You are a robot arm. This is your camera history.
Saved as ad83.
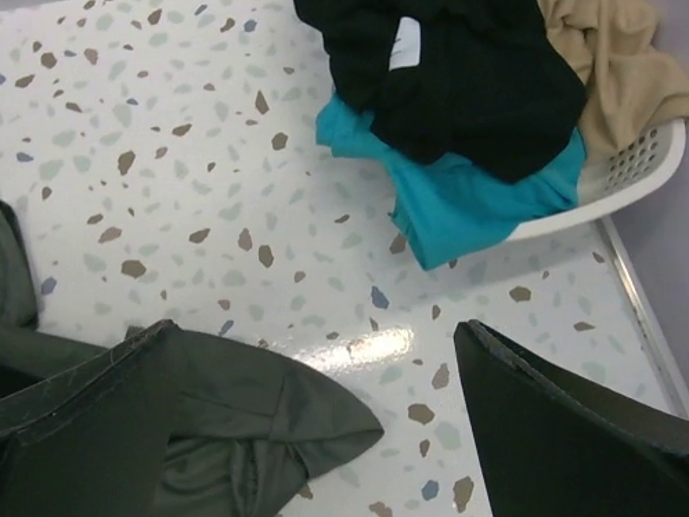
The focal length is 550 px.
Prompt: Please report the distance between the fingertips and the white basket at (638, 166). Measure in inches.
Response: Distance is 16.4 inches.

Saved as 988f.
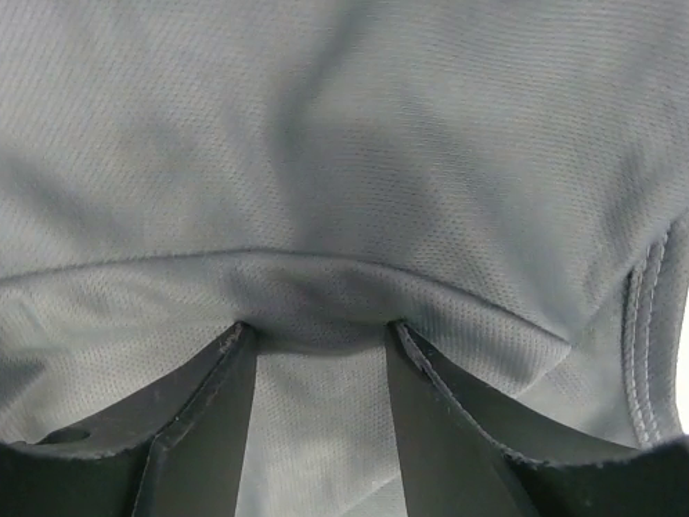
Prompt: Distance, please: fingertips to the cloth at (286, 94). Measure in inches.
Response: roughly 2.5 inches

